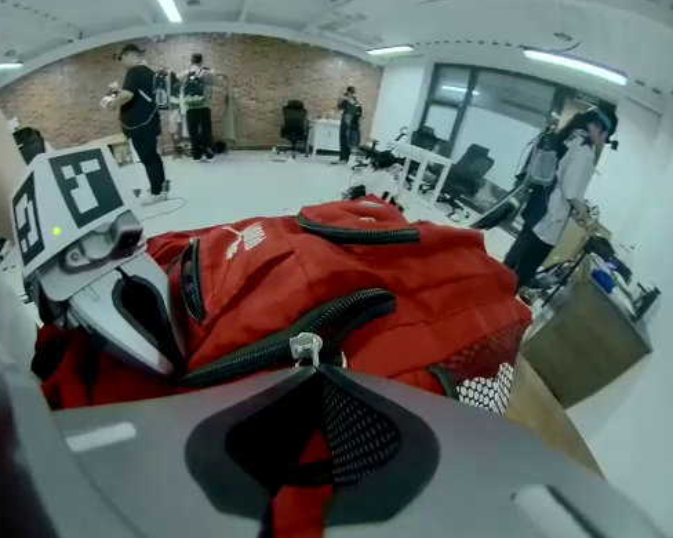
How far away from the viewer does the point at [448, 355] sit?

Depth: 13.0 cm.

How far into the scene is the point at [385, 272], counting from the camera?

Close to 15.4 cm.

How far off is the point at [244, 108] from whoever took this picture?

It's about 342.2 cm away.

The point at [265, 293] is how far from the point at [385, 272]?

Roughly 9.2 cm.

